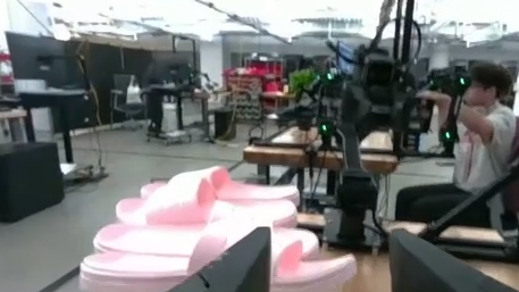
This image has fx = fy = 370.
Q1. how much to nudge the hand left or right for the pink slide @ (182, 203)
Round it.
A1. left: 0.17m

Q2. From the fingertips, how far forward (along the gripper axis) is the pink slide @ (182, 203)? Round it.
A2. 0.34m

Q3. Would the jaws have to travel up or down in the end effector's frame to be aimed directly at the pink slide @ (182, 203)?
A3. down

